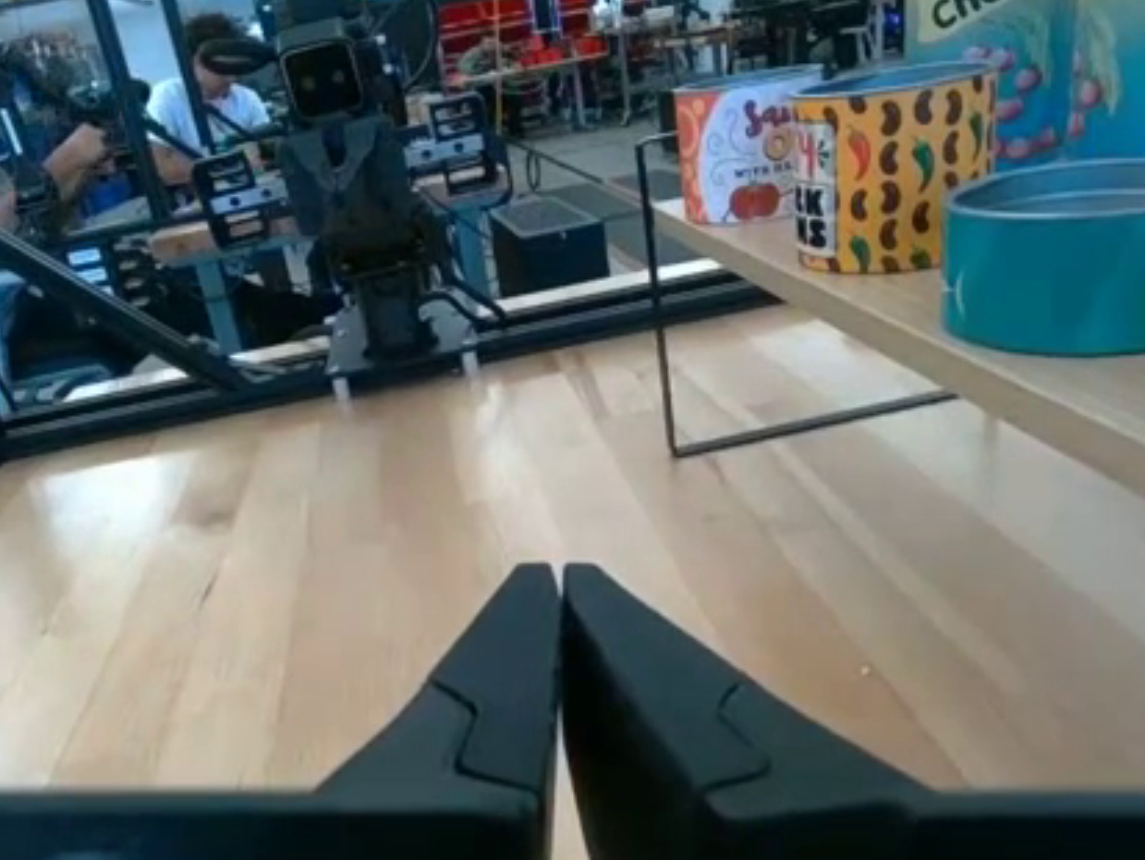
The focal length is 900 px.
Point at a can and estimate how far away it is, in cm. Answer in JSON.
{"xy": [736, 117], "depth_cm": 38.0}
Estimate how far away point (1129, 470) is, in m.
0.176
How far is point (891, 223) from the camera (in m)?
0.288
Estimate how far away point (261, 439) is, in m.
0.689
